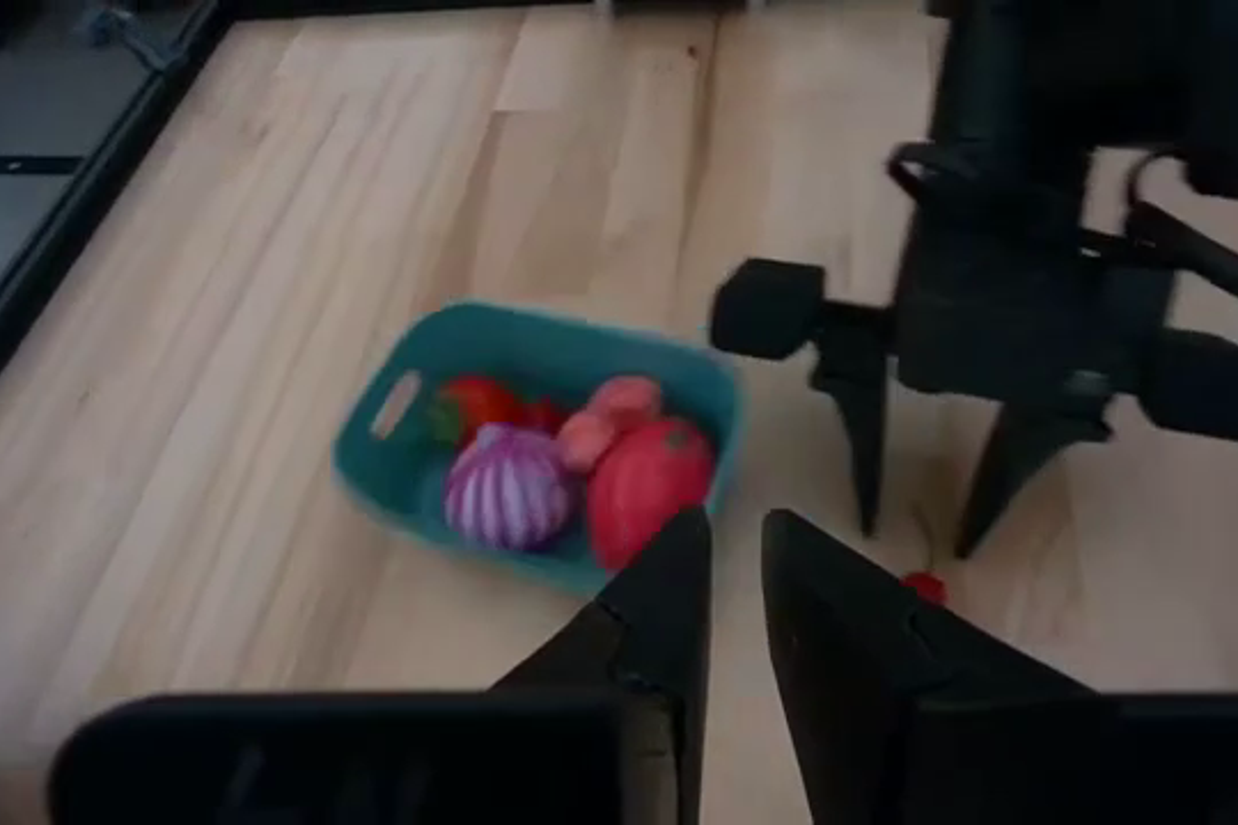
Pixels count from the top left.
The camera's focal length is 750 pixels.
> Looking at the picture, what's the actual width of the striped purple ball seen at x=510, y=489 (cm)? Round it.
5 cm.
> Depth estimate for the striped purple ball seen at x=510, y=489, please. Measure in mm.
303 mm.
